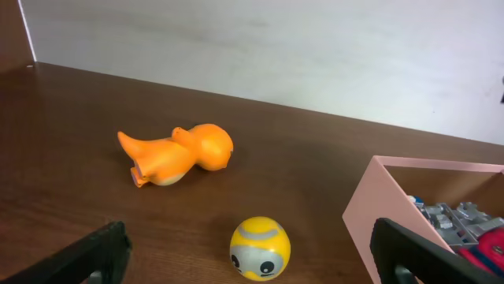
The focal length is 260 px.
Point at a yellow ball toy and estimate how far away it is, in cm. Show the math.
Location: (260, 248)
Edge pixels: (230, 248), (290, 248)
Size in the image = 290 - 230 = 60 px
True size ~ 5.7 cm
Distance = focal length * true size / size in the image = 260 * 5.7 / 60 = 24.7 cm
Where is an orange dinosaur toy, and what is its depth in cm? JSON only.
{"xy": [177, 154], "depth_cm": 31.7}
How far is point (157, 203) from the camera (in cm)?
30.9
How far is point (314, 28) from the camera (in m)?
0.537
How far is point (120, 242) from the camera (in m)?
0.089
